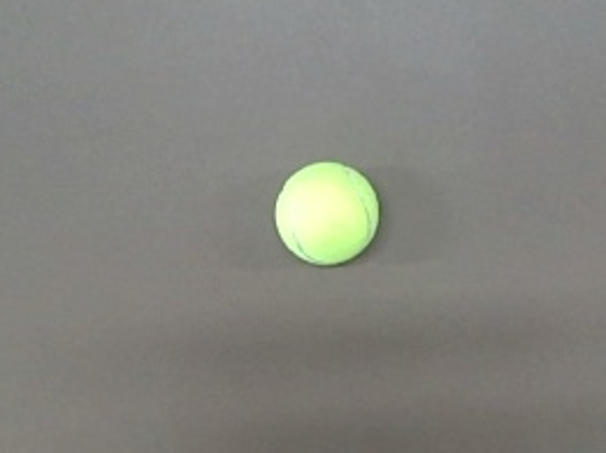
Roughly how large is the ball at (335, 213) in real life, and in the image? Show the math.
Physical size ≈ 6.9 cm
Opposite edges: (275, 213), (381, 213)
Apparent size = 381 - 275 = 106 px
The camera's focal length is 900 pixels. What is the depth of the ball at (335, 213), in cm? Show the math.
Depth = focal length · physical size / apparent size = 900 · 6.9 / 106 = 58.6 cm
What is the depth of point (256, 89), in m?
0.603
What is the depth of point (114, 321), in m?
0.636
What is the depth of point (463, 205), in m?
0.608
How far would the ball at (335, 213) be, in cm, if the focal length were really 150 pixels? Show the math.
Depth = focal length · physical size / apparent size = 150 · 6.9 / 106 = 9.8 cm
